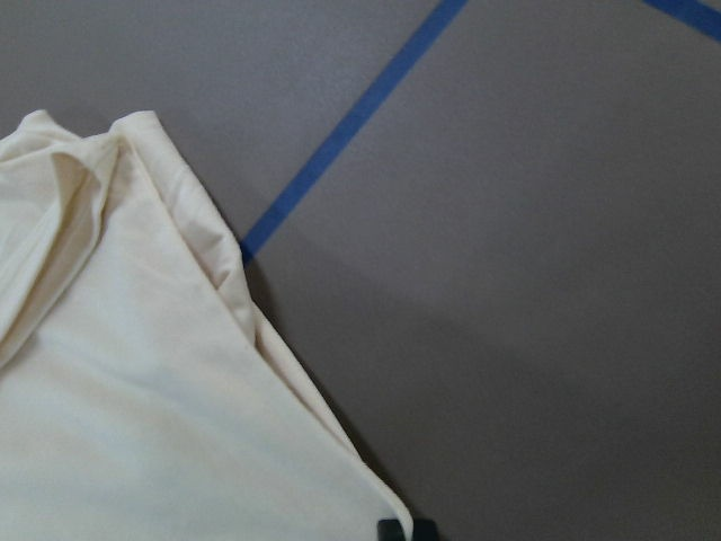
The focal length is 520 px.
nearer item, the surface at [95, 26] vs the fabric at [113, 395]	fabric at [113, 395]
the surface at [695, 274] or the surface at [179, 461] in front	surface at [695, 274]
the surface at [468, 361] depth (cm)	19.6
depth reading for the surface at [157, 426] (cm)	21.4
the surface at [201, 292] depth from viewpoint (cm)	22.0
direct distance the fabric at [113, 395]–the surface at [468, 361] (cm)	14.9
estimated depth of the surface at [322, 315] (cm)	21.5
